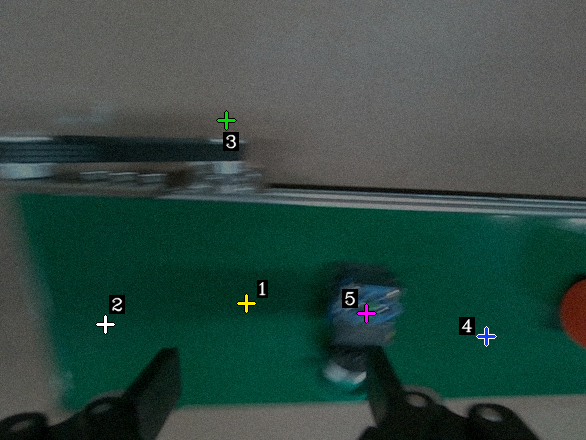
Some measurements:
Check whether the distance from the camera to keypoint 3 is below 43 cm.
yes
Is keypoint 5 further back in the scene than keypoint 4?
no
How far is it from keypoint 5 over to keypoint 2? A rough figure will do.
approx. 16 cm
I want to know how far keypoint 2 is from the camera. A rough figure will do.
approx. 21 cm
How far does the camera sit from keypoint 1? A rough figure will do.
approx. 22 cm
